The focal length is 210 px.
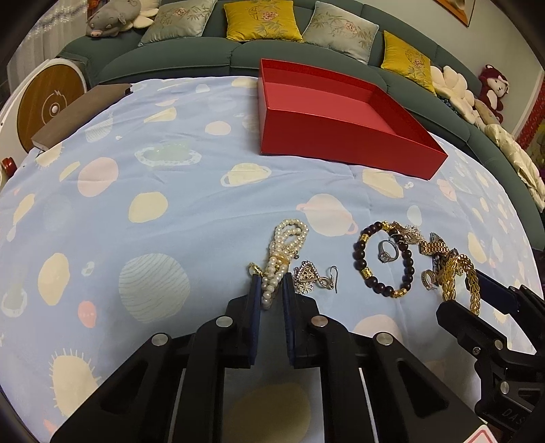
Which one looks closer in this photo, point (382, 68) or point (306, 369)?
point (306, 369)

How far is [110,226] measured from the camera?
0.425 feet

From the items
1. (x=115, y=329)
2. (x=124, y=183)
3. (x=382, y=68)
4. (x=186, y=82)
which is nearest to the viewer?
(x=115, y=329)

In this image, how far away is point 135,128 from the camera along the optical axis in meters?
0.200

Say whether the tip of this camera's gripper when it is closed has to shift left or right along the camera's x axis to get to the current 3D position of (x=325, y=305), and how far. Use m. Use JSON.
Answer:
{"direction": "right", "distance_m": 0.033}

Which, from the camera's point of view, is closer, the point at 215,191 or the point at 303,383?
the point at 303,383

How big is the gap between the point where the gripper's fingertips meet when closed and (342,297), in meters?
0.047

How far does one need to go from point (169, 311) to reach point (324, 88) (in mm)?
425

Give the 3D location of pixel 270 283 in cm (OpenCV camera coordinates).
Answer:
(-0.2, 3.2, 12.3)

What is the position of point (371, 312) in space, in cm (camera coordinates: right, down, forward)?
(6.7, 5.7, 12.7)

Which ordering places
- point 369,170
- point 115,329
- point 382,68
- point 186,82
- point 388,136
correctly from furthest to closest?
point 382,68 > point 186,82 > point 369,170 > point 388,136 > point 115,329

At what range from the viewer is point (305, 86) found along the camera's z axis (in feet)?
1.089

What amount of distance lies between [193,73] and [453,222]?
3.201 ft

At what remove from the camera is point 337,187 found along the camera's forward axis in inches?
7.40

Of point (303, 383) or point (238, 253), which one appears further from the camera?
point (238, 253)

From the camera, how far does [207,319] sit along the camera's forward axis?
4.35 inches

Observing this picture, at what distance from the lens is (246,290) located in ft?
0.408

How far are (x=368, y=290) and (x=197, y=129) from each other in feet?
0.762

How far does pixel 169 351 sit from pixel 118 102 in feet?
1.332

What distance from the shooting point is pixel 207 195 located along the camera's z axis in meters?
0.161

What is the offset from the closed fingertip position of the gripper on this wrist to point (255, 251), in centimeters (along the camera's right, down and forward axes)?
(-1.2, -2.0, 1.0)

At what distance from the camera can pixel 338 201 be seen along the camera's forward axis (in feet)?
0.585

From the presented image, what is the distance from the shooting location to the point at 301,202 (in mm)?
170

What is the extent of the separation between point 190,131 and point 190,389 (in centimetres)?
23.6

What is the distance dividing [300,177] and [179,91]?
26.4cm

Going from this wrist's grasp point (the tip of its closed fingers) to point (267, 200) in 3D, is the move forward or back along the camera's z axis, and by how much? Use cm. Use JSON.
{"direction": "forward", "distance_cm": 3.6}

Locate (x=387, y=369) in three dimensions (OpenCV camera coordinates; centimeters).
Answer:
(3.7, 4.6, 5.0)
